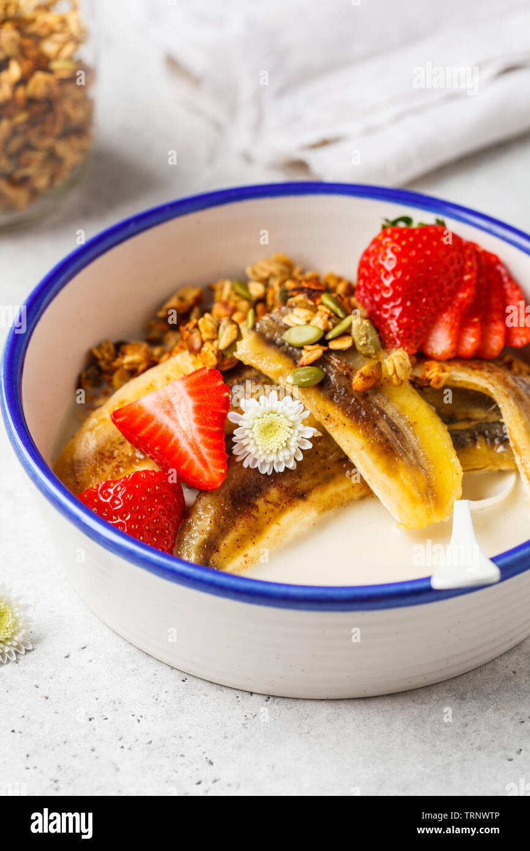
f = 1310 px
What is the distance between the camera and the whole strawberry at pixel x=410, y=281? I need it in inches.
15.3
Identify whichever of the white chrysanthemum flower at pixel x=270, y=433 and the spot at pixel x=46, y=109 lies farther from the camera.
spot at pixel x=46, y=109
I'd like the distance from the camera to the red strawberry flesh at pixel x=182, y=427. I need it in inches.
14.7
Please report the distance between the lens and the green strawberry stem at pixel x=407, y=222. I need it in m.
0.411
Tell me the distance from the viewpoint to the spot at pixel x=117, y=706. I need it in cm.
35.5
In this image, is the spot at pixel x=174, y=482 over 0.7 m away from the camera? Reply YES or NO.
NO
